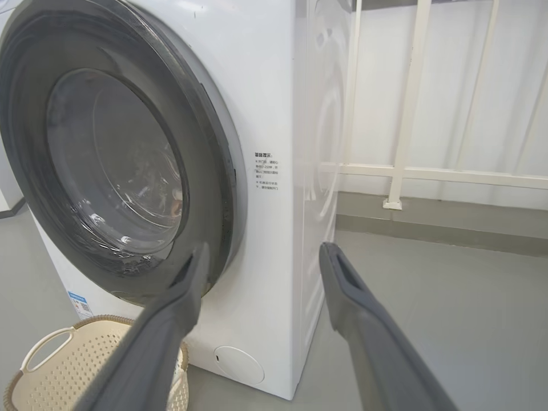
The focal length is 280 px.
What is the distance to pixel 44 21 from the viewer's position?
0.308 metres

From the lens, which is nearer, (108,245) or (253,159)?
(253,159)

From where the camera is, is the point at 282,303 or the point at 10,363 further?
the point at 10,363

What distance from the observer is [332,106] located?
0.469 meters

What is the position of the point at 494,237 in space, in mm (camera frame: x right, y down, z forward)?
(729, 105, 954)

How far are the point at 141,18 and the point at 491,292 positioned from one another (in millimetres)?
1004

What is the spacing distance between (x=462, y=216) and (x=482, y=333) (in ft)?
1.582

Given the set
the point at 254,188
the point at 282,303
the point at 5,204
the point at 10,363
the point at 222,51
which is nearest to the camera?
the point at 222,51

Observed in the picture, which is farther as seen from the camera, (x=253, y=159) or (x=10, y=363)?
(x=10, y=363)

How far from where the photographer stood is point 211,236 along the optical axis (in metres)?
0.349

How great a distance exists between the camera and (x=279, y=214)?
13.60 inches

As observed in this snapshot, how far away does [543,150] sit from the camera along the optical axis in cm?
90.1

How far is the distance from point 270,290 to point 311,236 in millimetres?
111

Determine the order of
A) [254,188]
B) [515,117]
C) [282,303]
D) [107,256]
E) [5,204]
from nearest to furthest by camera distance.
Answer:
[254,188], [282,303], [107,256], [515,117], [5,204]

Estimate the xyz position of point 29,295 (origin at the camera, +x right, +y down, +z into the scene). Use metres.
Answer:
(-0.760, 0.283, 0.800)

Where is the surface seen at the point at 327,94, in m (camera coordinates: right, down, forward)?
(0.080, -0.167, 0.424)

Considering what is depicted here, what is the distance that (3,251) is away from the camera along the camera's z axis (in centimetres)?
104.0

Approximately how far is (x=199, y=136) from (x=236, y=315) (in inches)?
11.74

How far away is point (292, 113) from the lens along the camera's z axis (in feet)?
0.968

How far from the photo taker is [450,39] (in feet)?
2.784

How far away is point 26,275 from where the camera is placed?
0.889 m

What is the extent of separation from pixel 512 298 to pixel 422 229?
31.6 centimetres

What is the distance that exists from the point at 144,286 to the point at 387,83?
0.914 metres
